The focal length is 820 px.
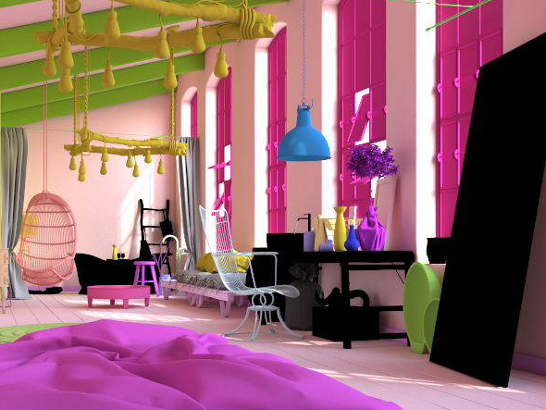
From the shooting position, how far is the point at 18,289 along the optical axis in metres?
12.9

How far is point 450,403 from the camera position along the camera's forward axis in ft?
14.7

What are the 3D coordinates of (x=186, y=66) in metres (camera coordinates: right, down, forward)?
(-1.45, -2.32, 13.78)

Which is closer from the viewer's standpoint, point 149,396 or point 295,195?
point 149,396

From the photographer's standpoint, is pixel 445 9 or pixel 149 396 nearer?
pixel 149 396

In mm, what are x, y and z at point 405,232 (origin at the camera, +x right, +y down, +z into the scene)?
(1164, 248, 7318)

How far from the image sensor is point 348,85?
9029mm

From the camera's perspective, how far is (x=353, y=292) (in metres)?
7.76

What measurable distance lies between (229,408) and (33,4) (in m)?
6.60

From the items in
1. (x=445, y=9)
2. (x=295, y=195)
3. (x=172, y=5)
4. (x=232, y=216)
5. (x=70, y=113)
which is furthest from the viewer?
(x=70, y=113)

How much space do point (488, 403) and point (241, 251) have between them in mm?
7448

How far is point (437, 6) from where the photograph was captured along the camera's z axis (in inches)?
288

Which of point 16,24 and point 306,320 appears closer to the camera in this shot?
point 306,320

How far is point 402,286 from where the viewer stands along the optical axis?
7.36 meters

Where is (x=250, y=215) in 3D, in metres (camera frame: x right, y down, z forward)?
(-0.32, 0.14, 11.45)

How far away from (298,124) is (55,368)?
16.9ft

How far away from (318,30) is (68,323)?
4209mm

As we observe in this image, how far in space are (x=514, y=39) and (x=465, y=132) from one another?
111 cm

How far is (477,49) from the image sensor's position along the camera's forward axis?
22.1 ft

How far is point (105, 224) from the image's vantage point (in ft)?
50.4

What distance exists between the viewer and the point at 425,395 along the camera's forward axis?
15.5 feet

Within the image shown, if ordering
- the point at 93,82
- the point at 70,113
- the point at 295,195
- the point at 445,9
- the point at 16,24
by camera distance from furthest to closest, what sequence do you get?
the point at 70,113
the point at 93,82
the point at 295,195
the point at 16,24
the point at 445,9

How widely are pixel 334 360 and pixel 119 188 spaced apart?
1005 centimetres
